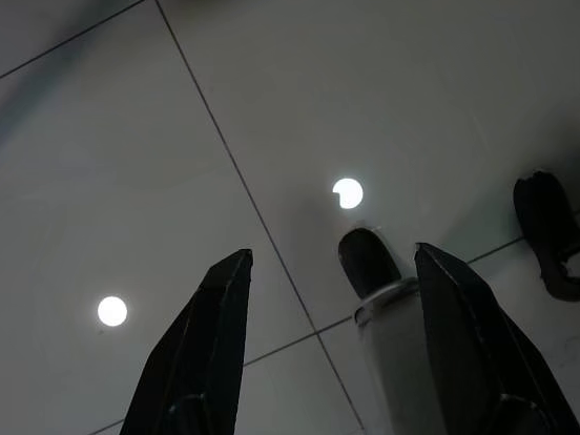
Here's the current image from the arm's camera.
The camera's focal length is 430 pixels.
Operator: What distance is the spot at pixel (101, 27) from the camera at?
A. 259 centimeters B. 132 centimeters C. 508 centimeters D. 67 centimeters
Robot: D
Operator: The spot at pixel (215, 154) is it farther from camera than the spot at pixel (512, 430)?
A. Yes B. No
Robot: A
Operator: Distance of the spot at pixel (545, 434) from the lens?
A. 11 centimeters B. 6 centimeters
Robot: B
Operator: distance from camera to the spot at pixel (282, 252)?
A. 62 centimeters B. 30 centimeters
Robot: A
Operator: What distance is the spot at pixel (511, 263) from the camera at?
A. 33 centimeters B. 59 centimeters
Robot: B
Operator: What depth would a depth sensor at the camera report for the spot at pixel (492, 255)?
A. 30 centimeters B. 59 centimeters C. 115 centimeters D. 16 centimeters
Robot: B
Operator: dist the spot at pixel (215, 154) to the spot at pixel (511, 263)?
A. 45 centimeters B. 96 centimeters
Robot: A
